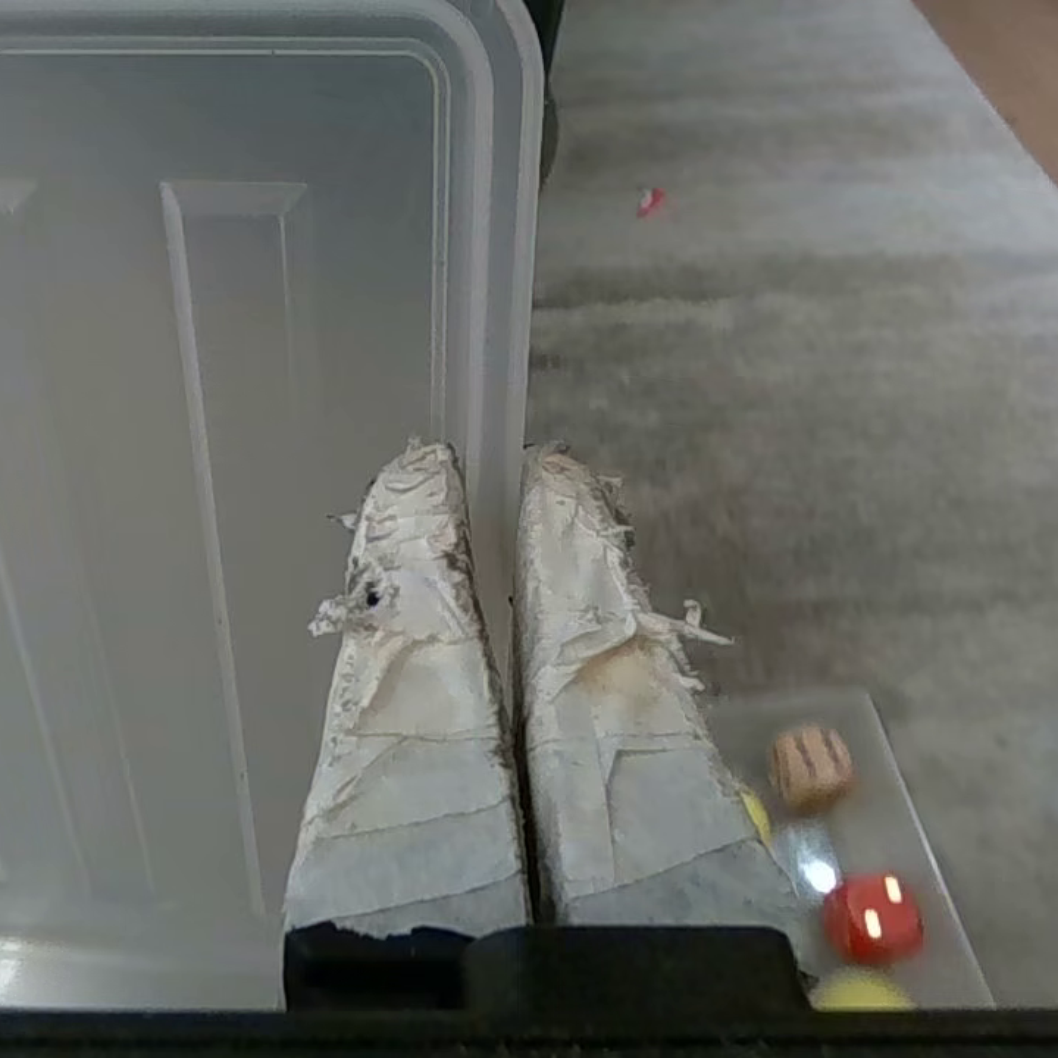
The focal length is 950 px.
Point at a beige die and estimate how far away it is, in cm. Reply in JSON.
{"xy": [810, 766], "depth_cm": 69.0}
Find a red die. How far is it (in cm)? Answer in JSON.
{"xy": [872, 919], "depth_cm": 62.7}
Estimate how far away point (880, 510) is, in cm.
89.6
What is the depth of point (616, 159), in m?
1.28
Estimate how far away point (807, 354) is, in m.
1.03
